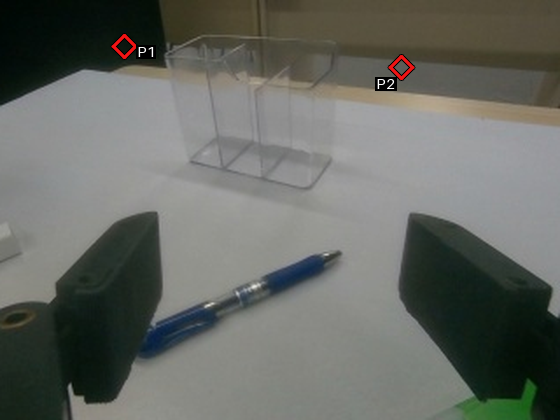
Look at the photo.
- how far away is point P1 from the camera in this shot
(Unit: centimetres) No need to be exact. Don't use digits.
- one hundred thirty centimetres
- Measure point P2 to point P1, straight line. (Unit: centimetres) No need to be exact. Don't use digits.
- one hundred fifty-eight centimetres
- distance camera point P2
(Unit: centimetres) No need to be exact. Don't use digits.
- two hundred twenty-five centimetres
